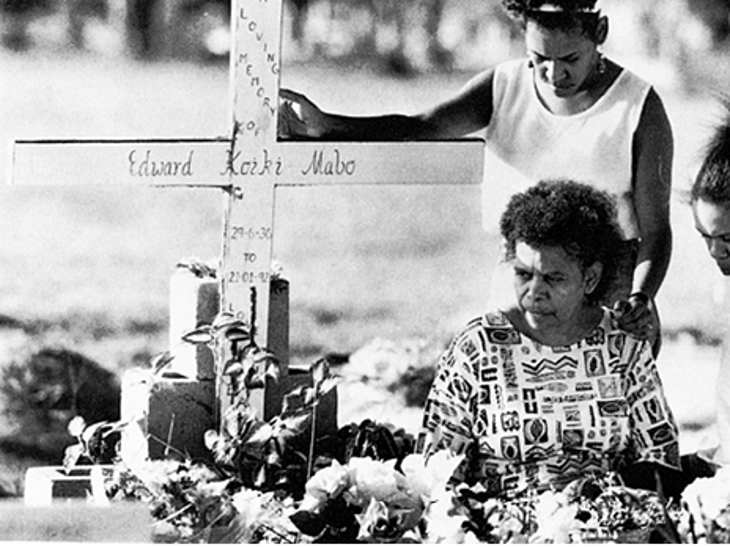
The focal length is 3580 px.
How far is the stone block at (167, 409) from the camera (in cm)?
868.7
